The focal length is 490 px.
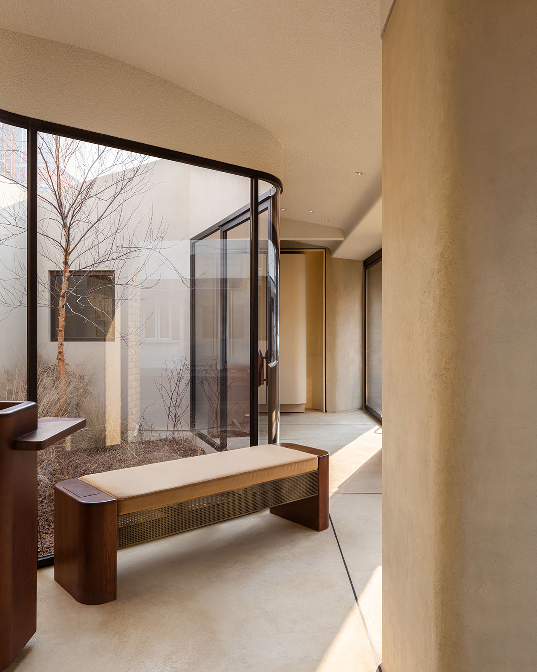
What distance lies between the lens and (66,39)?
272cm

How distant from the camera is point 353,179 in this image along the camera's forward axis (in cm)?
480

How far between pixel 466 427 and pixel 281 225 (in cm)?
573

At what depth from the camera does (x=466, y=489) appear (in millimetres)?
1249

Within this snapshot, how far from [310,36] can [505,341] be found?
2.11 meters

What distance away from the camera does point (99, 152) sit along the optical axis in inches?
116

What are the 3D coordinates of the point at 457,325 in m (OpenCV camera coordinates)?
(0.48, -0.03, 1.25)

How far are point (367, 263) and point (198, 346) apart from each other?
17.0 feet

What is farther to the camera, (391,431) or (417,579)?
(391,431)

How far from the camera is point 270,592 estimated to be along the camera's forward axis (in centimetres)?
243

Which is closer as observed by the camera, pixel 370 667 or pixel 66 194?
pixel 370 667

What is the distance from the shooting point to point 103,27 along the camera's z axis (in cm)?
263

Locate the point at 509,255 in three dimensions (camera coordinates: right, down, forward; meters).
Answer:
(0.60, -0.20, 1.22)

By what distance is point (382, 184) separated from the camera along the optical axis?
184 cm

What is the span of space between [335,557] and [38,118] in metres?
2.99

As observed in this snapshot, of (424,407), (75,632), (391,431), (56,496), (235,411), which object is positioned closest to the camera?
(424,407)

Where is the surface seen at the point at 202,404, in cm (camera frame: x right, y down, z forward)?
(-47, 48, 347)

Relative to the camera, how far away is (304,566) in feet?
8.86

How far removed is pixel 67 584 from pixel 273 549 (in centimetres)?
114

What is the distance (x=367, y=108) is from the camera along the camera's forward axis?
3322mm

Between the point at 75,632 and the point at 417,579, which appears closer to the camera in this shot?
the point at 417,579

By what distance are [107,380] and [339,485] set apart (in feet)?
7.32

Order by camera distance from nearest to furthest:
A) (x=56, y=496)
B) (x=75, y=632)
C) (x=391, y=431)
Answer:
1. (x=391, y=431)
2. (x=75, y=632)
3. (x=56, y=496)
